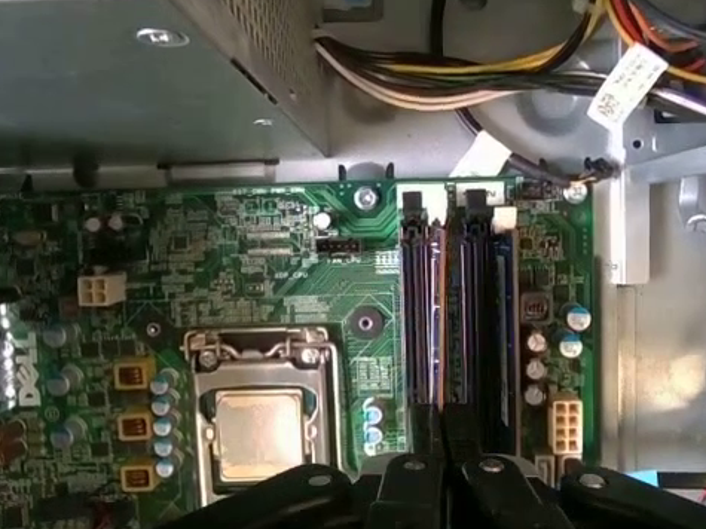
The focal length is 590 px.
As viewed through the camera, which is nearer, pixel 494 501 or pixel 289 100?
pixel 494 501

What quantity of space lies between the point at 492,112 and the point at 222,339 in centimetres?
12.5

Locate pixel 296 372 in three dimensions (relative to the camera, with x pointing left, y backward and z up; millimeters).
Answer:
(19, -206, -37)

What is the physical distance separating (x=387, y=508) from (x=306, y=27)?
13.2 centimetres

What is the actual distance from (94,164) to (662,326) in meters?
0.217

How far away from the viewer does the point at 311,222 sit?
20.6cm

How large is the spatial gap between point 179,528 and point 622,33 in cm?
16.7

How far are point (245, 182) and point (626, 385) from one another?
0.160m

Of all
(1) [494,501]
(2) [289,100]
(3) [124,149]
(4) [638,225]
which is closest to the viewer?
(1) [494,501]

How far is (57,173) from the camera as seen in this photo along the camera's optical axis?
0.217 meters

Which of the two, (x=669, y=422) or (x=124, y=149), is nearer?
(x=124, y=149)

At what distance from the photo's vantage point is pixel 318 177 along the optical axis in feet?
0.696

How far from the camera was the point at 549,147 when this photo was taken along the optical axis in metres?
0.207

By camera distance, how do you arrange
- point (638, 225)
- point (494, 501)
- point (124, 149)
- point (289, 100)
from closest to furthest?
point (494, 501), point (289, 100), point (124, 149), point (638, 225)

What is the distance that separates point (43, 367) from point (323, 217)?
0.374 feet

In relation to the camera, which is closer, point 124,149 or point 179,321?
point 124,149

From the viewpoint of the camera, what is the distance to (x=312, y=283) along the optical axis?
0.207 metres

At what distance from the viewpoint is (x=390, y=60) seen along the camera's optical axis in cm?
19.2

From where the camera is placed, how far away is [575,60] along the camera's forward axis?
0.196 meters

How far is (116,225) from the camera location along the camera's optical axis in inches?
7.91

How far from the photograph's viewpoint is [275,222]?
0.680 ft

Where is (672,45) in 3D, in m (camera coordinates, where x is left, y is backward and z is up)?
(-0.100, -0.175, 0.068)

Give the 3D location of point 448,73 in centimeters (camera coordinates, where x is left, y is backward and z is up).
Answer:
(-3.3, -20.0, 6.6)
